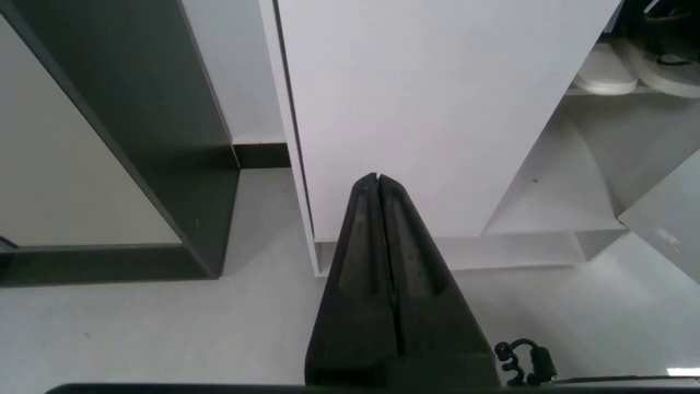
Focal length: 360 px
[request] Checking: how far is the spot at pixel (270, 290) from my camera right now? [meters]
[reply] about 0.658 meters
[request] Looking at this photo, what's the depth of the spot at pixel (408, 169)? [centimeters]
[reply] about 42.8 centimeters
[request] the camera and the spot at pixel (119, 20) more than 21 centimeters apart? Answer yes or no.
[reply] yes
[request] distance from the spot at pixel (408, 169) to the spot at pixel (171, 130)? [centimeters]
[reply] about 33.4 centimeters
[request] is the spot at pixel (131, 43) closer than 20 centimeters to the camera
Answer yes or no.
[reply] no
